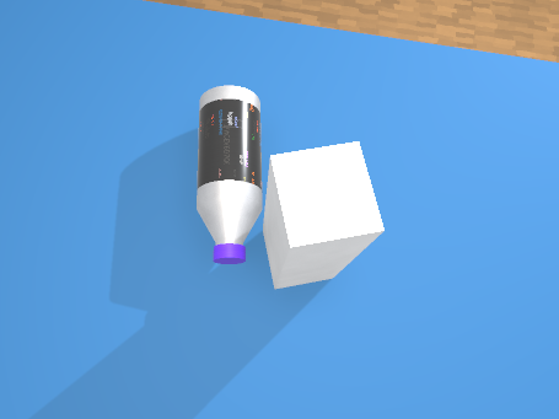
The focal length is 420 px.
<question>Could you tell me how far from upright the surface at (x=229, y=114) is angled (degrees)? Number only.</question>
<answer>89</answer>
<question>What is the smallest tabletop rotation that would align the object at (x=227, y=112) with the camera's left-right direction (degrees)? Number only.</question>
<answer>88</answer>
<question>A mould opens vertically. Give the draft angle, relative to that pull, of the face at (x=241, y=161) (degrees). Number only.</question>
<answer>67</answer>
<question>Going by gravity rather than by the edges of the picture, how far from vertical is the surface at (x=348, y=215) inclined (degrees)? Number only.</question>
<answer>90</answer>
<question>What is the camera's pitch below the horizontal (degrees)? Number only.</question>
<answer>70</answer>
